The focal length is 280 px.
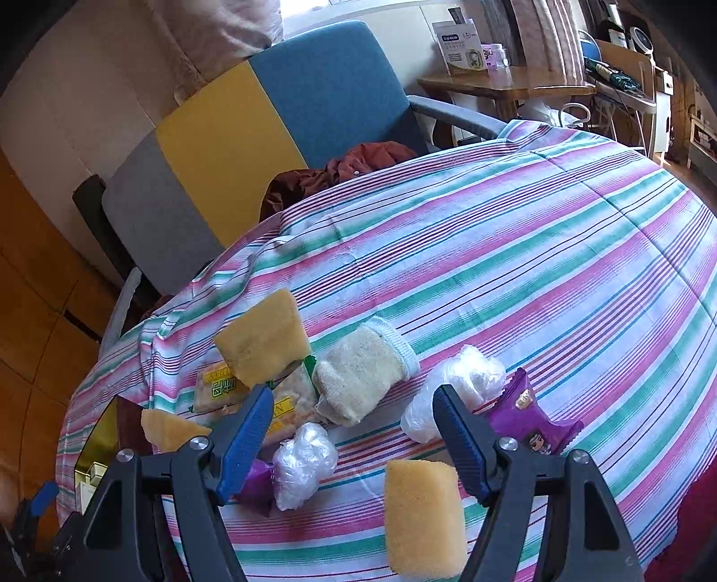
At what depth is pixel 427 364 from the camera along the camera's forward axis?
0.680 feet

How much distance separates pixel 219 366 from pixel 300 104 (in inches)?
29.46

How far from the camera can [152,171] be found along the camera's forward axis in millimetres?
645

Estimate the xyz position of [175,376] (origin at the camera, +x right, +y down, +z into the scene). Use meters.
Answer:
(-0.249, 0.090, 0.321)

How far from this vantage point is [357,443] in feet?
0.62

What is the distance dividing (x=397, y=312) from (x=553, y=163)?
0.34 m

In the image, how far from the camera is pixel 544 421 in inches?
4.81

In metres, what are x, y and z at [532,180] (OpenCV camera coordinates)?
(0.237, -0.174, 0.275)

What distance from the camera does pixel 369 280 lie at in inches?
11.01

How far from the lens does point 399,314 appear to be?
24.4 cm

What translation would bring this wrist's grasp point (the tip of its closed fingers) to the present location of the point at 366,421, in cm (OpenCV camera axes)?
(0.9, 4.6, 6.9)

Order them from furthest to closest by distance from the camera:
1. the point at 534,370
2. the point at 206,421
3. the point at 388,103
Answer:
the point at 388,103
the point at 206,421
the point at 534,370

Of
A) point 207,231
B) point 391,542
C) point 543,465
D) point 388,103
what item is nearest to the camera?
point 543,465

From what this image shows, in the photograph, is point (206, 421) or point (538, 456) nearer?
point (538, 456)

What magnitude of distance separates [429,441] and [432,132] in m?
1.24

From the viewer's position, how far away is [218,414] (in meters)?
0.25

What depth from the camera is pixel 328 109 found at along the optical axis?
2.090 ft

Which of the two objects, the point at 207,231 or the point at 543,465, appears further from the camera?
the point at 207,231

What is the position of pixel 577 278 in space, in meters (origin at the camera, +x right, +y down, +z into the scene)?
(0.206, -0.032, 0.189)

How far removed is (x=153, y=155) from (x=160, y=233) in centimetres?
28.7

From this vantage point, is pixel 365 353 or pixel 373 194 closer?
pixel 365 353

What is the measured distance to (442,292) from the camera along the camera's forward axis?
24.0cm

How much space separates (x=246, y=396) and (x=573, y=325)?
0.29 meters

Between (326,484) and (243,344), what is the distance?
0.418 ft

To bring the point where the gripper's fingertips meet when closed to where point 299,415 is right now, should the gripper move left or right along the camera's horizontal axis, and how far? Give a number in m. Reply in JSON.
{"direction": "left", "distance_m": 0.042}

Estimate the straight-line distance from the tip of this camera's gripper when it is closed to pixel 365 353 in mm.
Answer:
60

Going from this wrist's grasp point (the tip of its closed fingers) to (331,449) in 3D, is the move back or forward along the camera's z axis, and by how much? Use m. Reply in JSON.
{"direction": "forward", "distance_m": 0.045}
